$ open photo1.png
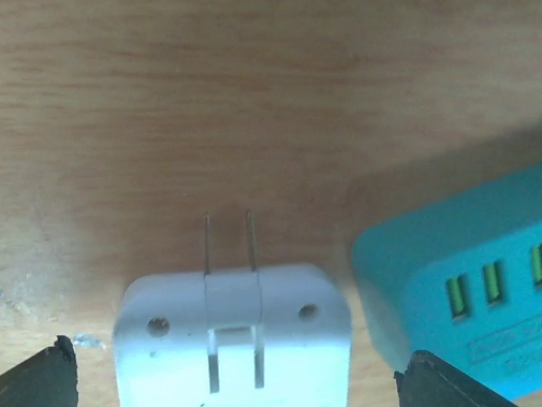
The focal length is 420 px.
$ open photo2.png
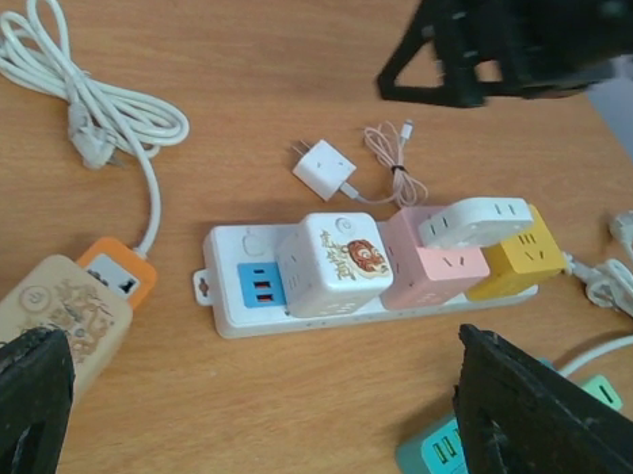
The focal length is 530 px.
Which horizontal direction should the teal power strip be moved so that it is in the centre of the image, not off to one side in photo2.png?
Left
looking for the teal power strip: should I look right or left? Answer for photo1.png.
Right
